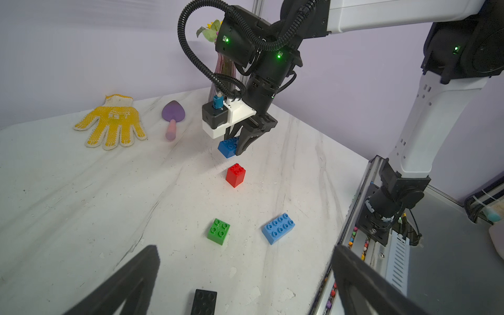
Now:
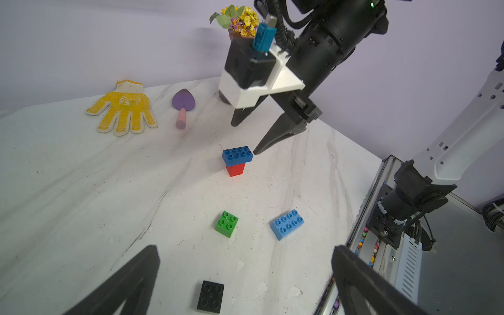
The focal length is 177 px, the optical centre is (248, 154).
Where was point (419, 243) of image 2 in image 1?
[406, 239]
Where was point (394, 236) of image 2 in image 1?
[382, 234]
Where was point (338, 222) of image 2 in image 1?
[328, 223]
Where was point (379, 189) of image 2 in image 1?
[366, 188]
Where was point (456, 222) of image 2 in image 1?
[441, 216]
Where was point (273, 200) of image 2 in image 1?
[264, 206]
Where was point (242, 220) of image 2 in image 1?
[234, 226]
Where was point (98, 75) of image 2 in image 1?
[86, 91]
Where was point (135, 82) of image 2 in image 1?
[124, 95]
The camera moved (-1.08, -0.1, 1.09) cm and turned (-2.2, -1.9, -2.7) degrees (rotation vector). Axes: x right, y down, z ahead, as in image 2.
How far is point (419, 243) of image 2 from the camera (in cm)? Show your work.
Same point in image 1: (406, 239)
Lens distortion: small, but non-square pixels can throw off triangulation
Depth: about 42.7 cm
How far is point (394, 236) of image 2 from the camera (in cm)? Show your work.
Same point in image 1: (382, 234)
Lens distortion: small, but non-square pixels can throw off triangulation
Depth: about 41.3 cm
